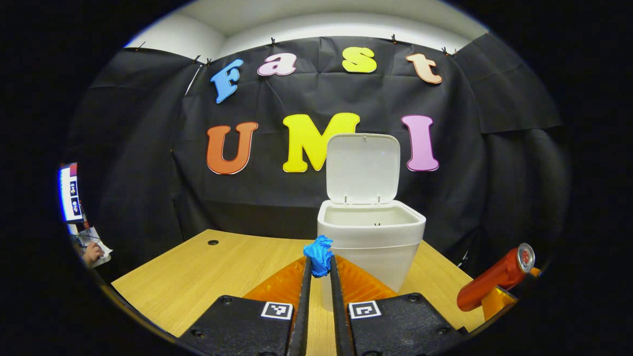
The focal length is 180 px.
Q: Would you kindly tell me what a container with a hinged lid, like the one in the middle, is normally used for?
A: It is normally used for holding rubbish until it is emptied.
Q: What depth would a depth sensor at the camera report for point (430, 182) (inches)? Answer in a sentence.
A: It's about 26.7 inches away.
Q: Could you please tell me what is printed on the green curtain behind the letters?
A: The curtain behind the letters is actually black, not green, and it looks plain.
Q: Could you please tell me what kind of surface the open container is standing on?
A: A light wooden tabletop.
